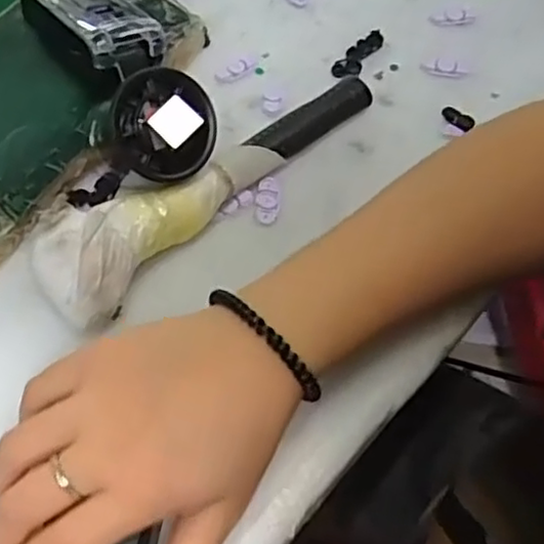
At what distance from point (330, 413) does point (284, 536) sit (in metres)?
0.059

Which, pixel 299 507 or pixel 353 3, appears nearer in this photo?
pixel 299 507

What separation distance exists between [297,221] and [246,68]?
0.390 feet

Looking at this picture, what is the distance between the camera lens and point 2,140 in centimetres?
36.2

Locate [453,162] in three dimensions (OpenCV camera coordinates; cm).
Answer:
(8.7, -5.5, 34.3)

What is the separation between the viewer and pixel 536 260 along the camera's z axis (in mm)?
341

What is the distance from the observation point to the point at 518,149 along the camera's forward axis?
0.344 m

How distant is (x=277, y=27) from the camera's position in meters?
0.460

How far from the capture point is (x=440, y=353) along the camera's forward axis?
1.167ft

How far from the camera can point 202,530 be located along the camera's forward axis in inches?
10.98

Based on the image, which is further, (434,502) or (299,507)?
(434,502)

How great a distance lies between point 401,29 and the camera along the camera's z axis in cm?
46.2

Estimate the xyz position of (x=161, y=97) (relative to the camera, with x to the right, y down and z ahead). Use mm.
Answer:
(-57, -90, 341)

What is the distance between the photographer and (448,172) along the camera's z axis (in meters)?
0.340

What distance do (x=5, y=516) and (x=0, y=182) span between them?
0.173 m

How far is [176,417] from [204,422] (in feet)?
0.036

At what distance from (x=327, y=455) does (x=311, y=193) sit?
0.144 meters

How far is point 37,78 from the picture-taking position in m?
0.388

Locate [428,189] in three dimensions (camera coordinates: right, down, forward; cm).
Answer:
(7.4, -4.1, 33.8)

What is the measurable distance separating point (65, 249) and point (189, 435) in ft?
0.366
